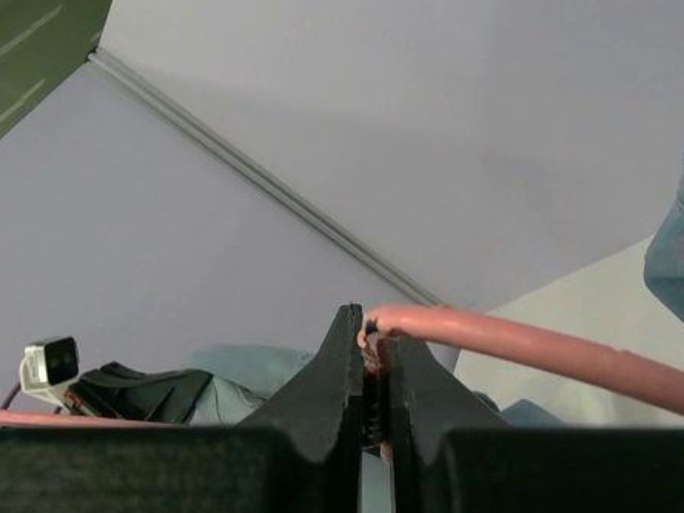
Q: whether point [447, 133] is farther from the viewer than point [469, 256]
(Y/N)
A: N
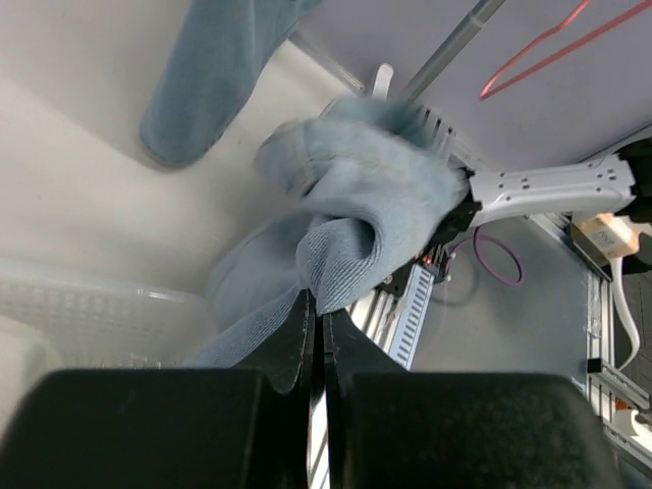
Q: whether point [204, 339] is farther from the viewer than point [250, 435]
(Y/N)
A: Y
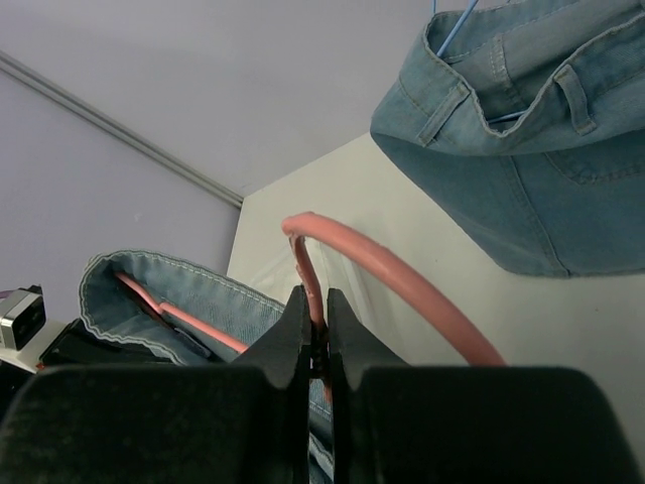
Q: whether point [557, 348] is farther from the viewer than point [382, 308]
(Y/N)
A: N
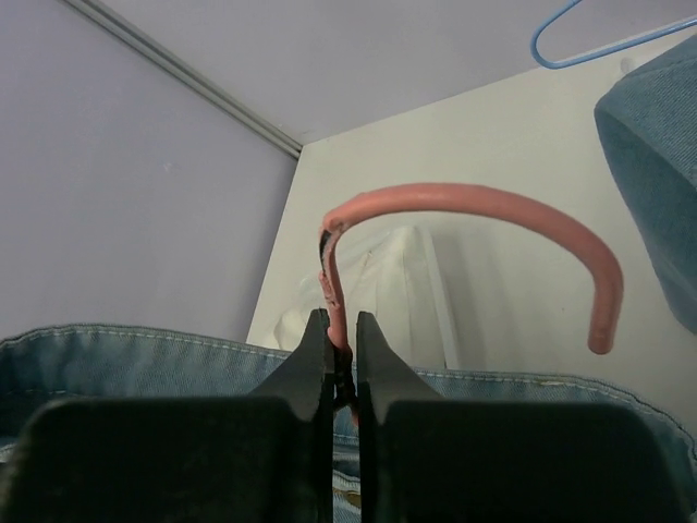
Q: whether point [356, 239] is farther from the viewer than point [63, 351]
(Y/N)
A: Y
